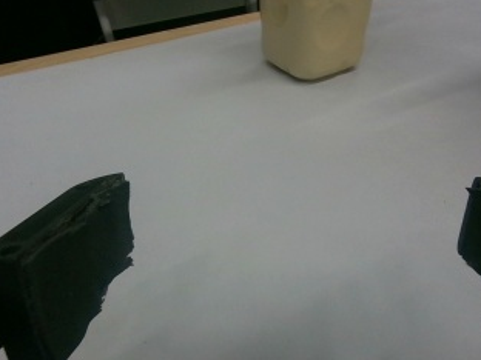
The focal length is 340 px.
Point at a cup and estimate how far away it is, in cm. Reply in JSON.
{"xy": [315, 30], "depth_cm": 28.1}
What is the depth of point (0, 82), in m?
0.333
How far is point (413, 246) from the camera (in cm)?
18.0
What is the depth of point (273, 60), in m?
0.332
